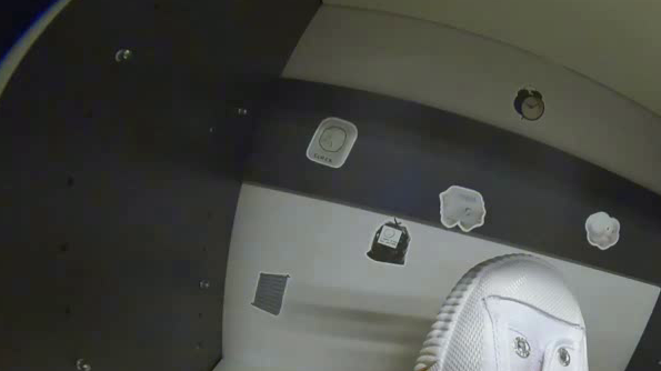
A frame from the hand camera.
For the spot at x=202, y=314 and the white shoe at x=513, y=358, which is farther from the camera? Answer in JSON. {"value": "spot at x=202, y=314"}
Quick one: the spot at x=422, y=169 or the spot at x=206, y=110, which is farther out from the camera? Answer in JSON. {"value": "spot at x=422, y=169"}
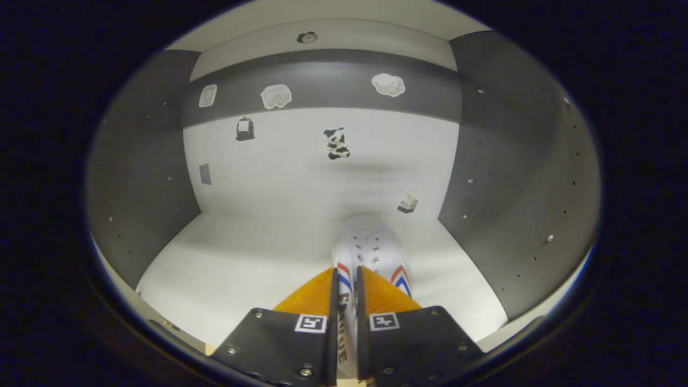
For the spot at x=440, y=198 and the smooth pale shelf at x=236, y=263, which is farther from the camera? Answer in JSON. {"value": "spot at x=440, y=198"}
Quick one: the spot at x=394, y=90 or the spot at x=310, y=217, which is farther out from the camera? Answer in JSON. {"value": "spot at x=310, y=217"}
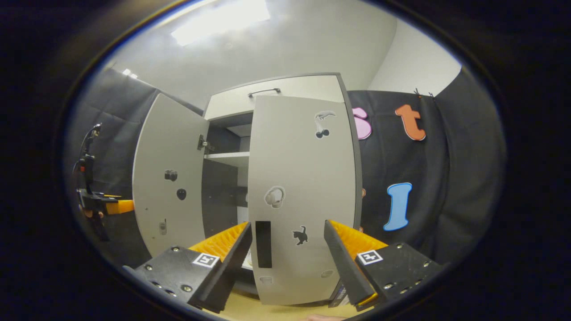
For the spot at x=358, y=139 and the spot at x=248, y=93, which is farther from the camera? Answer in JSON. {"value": "spot at x=358, y=139"}
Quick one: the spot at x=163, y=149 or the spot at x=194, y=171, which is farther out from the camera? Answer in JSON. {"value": "spot at x=194, y=171"}
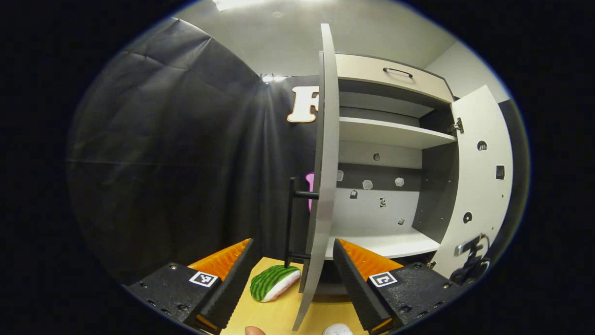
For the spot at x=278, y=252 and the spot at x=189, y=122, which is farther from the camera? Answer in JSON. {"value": "spot at x=278, y=252"}
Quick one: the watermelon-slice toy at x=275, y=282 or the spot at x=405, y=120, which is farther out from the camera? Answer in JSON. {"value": "spot at x=405, y=120"}
